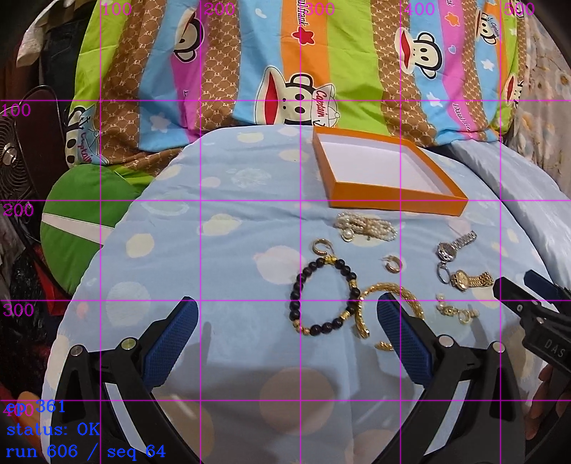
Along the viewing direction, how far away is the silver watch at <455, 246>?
0.200 m
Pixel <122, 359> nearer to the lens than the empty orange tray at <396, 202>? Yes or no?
yes
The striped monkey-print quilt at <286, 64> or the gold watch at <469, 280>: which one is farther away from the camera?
the striped monkey-print quilt
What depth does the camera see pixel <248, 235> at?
0.210 m
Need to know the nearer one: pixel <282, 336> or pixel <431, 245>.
pixel <282, 336>
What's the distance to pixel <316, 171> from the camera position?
0.302 m
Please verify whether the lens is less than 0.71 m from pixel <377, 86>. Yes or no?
yes
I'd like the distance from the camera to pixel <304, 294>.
0.166 m
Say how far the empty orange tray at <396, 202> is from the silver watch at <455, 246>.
0.092 m
